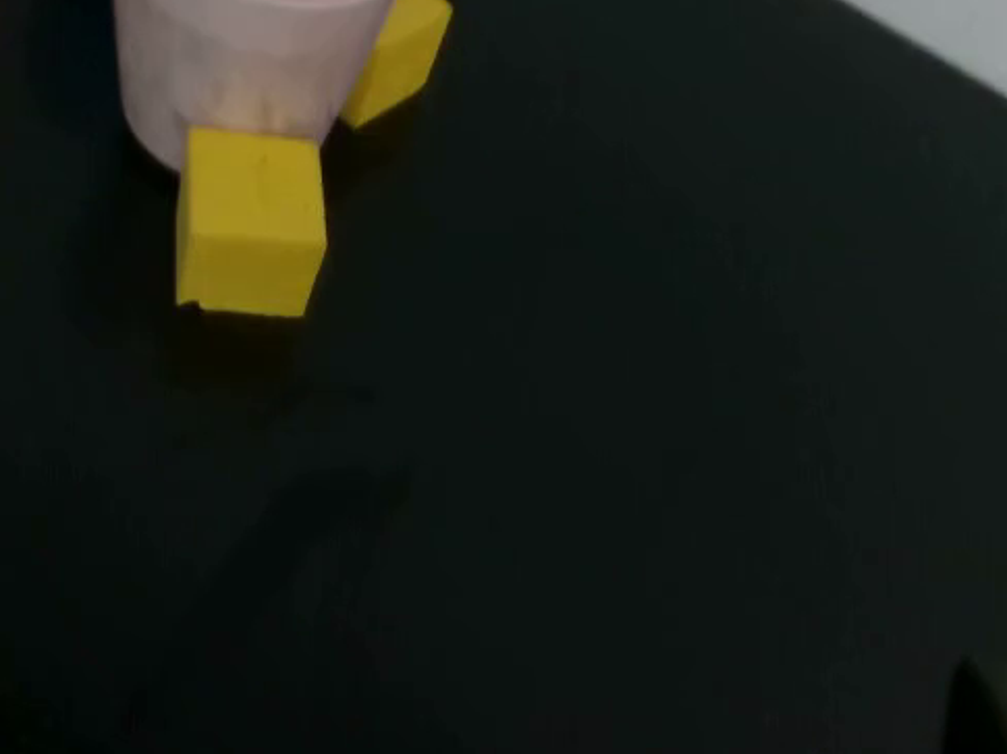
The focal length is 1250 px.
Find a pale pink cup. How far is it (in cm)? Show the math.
Location: (221, 55)
Endpoints: (117, 26), (378, 30)
Size in pixels = sqrt((378 - 117)^2 + (30 - 26)^2) = 261 px
Actual size: about 7.0 cm
Distance = focal length * actual size / size in pixels = 1250 * 7.0 / 261 = 33.5 cm
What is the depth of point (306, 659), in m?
0.31
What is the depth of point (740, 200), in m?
0.46
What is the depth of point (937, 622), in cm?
39.0
